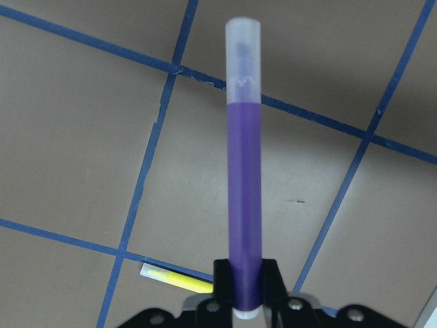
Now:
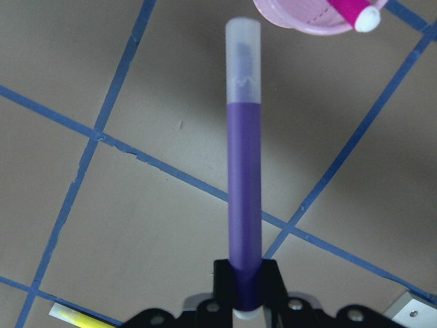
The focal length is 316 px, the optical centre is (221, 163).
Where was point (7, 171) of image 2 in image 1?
[92, 122]
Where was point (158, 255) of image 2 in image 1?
hidden
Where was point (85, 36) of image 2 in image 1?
out of view
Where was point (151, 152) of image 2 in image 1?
hidden
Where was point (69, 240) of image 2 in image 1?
[154, 188]
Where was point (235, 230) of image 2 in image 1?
moved
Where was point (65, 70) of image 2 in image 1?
[142, 9]
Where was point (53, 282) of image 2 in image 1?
[141, 239]
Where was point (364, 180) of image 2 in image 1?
out of view
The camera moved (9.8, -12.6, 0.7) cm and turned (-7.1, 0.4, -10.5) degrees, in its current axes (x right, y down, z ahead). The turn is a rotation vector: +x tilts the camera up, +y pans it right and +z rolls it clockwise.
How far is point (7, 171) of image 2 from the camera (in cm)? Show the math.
In image 1: (92, 122)
Lens distortion: small
Corrected for the turn = (92, 122) rotated by (7.1, -0.4, 10.5) degrees = (99, 57)
Disparity in y = 57 - 171 = -114 px
Pixels from centre = 57 - 163 = -106 px
Depth = (focal length · move down - pixels from centre · move ahead) / disparity = (316 · (-12.6) - (-106) · 0.7) / (-114) = (-3981.6 - (-74.2)) / (-114) = -3907.4 / (-114) = 34.3 cm
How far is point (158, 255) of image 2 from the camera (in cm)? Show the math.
In image 1: hidden, so can't triangulate
Depth ≈ 38.8 cm
